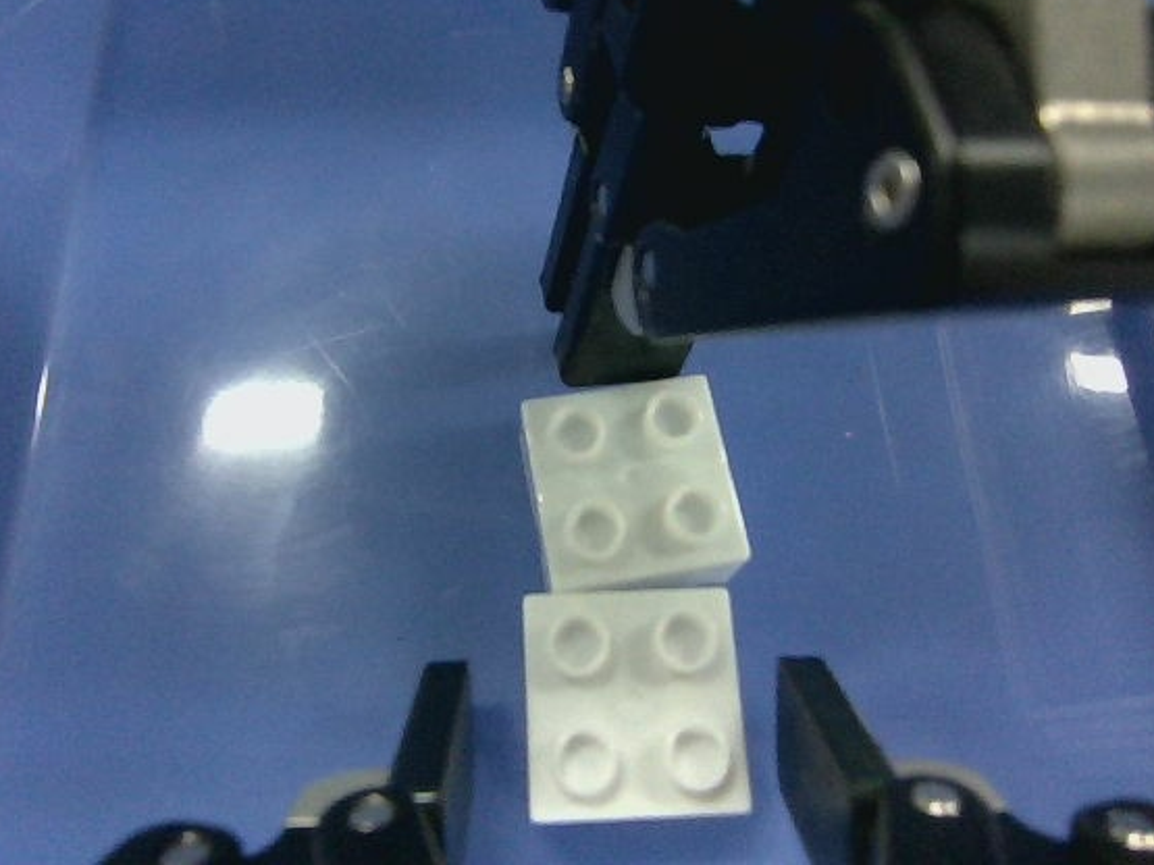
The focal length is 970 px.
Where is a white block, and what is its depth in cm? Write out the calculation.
Pixel: (637, 739)
Edge pixels: (630, 590), (640, 817)
Size in pixels = sqrt((640 - 630)^2 + (817 - 590)^2) = 227 px
True size ≈ 3.1 cm
Depth = focal length * true size / size in pixels = 970 * 3.1 / 227 = 13.2 cm
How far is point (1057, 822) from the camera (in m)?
0.155
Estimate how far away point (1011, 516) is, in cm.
17.5
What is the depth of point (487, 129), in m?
0.205
